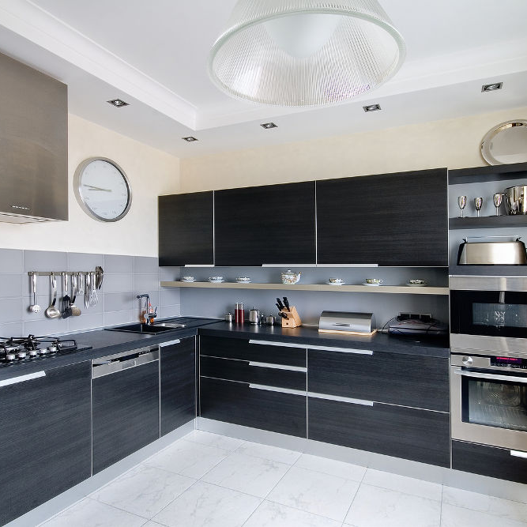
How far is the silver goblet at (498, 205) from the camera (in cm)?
270.1
